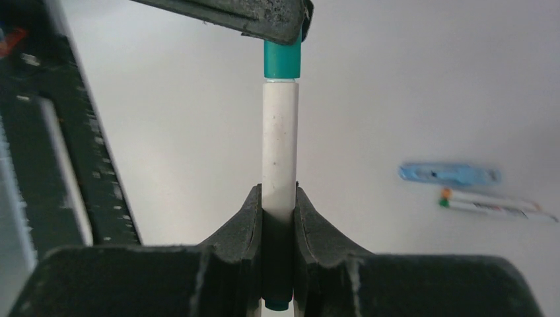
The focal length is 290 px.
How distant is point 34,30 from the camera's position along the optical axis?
1.349 ft

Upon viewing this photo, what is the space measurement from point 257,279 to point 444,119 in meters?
0.366

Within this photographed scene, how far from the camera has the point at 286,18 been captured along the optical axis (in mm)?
89

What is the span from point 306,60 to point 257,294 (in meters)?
0.357

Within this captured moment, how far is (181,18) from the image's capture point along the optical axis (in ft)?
1.361

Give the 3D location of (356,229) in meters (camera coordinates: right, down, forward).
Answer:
(0.089, 0.084, 0.338)

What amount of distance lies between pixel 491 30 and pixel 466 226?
27.1 centimetres

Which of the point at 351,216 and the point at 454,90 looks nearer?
the point at 351,216

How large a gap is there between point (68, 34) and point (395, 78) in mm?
475

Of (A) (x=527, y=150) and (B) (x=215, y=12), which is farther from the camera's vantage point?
(A) (x=527, y=150)

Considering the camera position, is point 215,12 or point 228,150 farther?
point 228,150

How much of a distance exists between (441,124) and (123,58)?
44.4cm

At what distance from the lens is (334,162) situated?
0.357 meters

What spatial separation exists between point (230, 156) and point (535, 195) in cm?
37.4

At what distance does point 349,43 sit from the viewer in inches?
15.45

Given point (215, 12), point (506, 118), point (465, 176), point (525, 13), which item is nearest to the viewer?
point (215, 12)

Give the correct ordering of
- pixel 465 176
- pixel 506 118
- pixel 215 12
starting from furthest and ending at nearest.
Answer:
1. pixel 506 118
2. pixel 465 176
3. pixel 215 12

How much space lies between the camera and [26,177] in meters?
0.368

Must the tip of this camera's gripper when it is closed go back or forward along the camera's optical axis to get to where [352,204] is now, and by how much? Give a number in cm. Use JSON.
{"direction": "forward", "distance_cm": 19.6}

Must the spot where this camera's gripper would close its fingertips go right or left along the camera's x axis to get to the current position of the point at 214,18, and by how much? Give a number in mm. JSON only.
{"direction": "left", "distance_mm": 20}

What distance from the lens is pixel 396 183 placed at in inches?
13.70

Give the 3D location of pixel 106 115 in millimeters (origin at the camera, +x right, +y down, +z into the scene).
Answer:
(-240, -58, 386)

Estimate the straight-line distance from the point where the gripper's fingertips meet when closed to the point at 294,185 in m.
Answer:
0.043

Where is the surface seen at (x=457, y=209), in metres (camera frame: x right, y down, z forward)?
(0.208, 0.060, 0.335)

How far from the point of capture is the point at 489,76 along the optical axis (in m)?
0.373

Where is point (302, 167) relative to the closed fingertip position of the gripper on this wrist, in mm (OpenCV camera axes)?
(26, -6, 209)

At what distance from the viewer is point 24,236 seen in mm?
351
